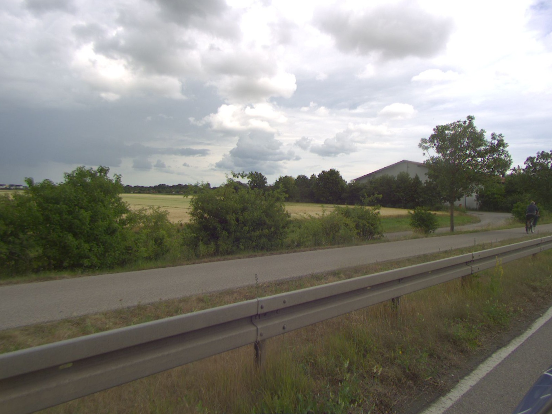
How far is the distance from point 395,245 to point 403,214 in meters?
28.9

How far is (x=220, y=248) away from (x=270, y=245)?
6.88ft

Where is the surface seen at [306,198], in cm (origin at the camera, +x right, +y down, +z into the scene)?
(727, -182, 7965)

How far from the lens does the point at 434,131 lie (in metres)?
20.9

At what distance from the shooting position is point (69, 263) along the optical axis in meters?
7.60

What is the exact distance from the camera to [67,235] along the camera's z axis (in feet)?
24.4

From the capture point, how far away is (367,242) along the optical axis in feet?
43.7

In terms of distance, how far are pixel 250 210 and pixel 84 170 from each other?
459 cm

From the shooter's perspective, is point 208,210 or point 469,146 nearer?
point 208,210

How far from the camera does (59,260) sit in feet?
26.8

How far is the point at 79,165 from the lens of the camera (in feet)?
26.7

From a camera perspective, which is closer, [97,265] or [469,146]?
[97,265]

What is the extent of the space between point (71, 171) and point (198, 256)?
12.6 feet

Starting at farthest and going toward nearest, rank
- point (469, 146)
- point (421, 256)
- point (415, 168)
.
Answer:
point (415, 168) → point (469, 146) → point (421, 256)

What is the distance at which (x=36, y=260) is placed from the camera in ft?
25.0

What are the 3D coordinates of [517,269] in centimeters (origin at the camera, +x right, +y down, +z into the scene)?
(470, 116, 661)

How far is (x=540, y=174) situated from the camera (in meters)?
42.8

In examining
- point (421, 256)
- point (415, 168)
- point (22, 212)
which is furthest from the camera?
point (415, 168)

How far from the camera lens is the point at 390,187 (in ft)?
205

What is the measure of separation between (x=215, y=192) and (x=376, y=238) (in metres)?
7.79

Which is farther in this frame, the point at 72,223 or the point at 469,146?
the point at 469,146

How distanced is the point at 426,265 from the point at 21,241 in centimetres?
946

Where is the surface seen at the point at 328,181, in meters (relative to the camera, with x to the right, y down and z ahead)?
(11.51, -5.32, 74.53)
